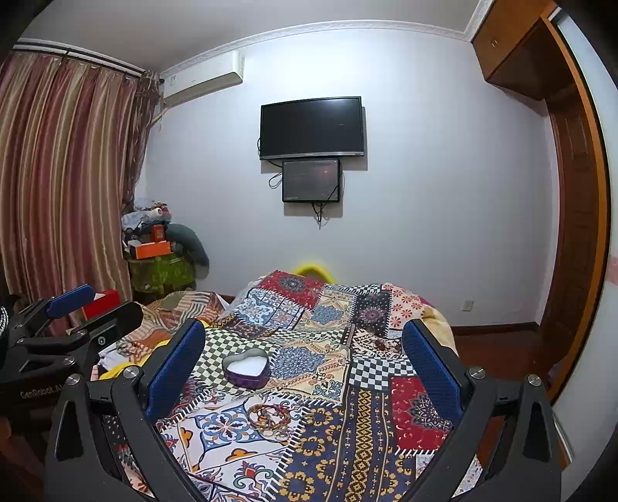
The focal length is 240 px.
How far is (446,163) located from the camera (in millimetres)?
1325

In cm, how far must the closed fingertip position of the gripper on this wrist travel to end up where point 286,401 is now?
30.4

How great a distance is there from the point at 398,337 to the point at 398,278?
949 mm

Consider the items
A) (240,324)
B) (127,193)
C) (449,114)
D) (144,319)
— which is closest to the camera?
(240,324)

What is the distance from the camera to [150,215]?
1.628m

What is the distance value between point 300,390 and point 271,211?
57.94 inches

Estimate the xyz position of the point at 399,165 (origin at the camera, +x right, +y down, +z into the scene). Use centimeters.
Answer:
(65.7, -60.4, 142.2)

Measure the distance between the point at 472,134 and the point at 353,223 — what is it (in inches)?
45.18

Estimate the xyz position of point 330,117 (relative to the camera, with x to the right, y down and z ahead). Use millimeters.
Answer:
(200, -922, 1406)

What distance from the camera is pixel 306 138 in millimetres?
1476

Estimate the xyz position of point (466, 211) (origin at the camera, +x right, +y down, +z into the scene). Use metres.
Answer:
(1.146, -0.308, 1.350)

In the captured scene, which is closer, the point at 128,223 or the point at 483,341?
the point at 483,341

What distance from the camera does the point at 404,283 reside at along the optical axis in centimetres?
157.4

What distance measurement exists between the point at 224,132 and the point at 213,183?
0.433 m

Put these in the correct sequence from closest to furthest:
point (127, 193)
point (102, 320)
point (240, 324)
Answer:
point (102, 320) → point (240, 324) → point (127, 193)

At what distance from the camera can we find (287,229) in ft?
5.625

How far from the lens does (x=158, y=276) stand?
152.9cm

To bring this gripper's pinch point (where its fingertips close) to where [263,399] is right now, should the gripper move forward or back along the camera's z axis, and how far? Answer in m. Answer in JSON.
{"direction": "forward", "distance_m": 0.219}

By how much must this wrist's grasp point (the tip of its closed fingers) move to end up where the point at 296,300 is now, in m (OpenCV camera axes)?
(-0.018, 0.135, 0.769)

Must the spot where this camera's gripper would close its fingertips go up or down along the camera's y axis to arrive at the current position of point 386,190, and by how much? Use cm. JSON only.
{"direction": "up", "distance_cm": 46.9}

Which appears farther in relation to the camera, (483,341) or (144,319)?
(483,341)

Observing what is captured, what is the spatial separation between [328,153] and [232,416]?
150.9 centimetres

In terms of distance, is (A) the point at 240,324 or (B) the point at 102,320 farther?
(A) the point at 240,324

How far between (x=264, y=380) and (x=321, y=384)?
112 mm

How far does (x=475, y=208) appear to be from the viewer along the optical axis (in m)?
1.324

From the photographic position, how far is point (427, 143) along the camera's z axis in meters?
1.334

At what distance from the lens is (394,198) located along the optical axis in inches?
58.18
